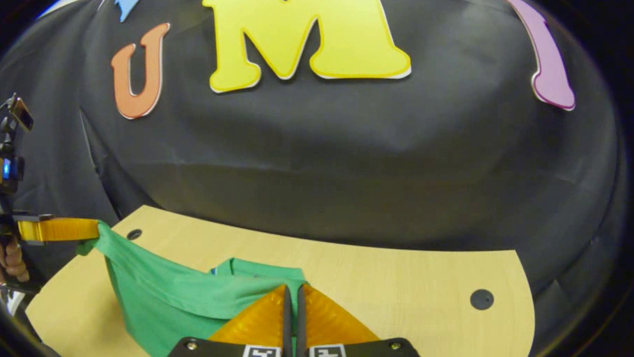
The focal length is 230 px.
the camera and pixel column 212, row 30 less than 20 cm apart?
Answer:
Nope.
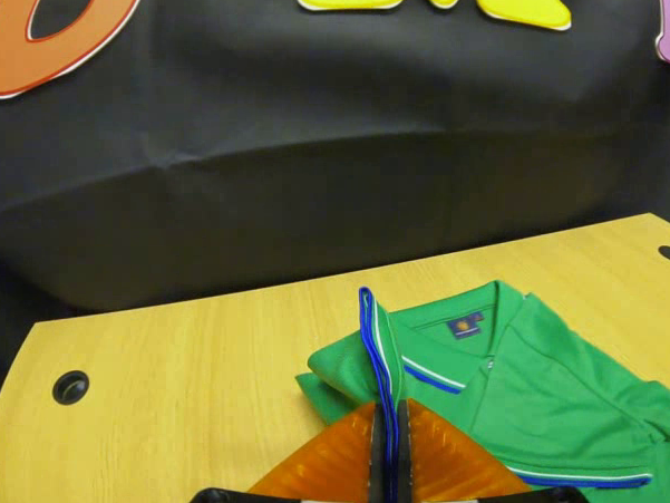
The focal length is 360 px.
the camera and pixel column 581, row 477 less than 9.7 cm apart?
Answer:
Nope.
